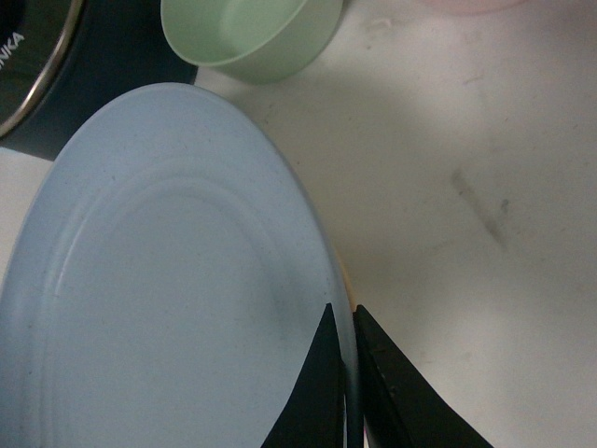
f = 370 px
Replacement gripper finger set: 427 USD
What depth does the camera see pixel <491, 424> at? Close to 16.0 cm.
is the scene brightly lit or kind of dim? kind of dim
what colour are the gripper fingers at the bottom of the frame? black
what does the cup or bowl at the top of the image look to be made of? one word plastic
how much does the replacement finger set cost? The replacement gripper finger set costs 427 USD.
